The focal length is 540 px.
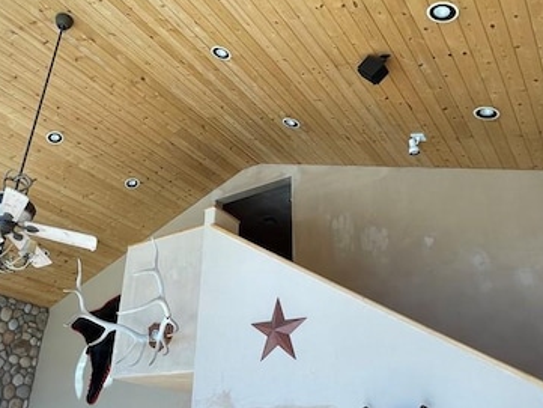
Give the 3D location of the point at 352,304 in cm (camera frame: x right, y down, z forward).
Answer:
(48, 61, 333)

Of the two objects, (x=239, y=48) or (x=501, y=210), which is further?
(x=501, y=210)

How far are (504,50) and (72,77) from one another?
357 centimetres

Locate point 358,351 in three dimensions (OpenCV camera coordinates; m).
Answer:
(0.49, 0.85, 3.19)

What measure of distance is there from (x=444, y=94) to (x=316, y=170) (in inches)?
98.6

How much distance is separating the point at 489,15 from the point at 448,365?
202 centimetres

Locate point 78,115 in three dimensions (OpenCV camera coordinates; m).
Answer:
(-1.96, -0.90, 5.30)

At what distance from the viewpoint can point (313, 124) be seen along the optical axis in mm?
5368

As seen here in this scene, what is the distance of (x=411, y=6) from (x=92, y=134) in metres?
3.59

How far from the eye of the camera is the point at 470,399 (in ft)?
9.04

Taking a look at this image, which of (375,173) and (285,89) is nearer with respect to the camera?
(285,89)

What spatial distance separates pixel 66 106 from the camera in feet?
16.9

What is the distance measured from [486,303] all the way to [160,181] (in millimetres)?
3924

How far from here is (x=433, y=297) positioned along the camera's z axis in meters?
5.30

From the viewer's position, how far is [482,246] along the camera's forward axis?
5278 millimetres

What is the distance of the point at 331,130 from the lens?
17.7 ft

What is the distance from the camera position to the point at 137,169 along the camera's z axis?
638 centimetres

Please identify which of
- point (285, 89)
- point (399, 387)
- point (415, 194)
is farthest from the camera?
point (415, 194)

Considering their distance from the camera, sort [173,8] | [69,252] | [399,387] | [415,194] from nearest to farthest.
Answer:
[399,387] < [173,8] < [415,194] < [69,252]

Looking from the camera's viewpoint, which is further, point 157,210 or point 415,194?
point 157,210

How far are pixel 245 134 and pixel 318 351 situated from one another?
3211 millimetres

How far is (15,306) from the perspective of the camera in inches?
305

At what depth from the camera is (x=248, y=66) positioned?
4.53m
